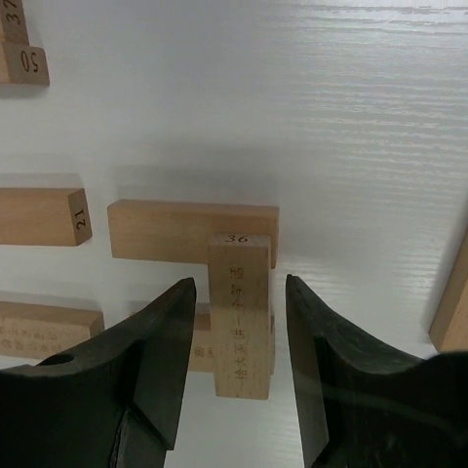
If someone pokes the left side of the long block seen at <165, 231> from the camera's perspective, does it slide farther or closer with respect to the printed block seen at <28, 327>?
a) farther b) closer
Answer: a
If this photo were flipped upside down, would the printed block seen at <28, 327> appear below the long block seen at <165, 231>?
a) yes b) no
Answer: b
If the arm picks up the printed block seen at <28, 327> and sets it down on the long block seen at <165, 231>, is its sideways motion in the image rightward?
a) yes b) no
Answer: a
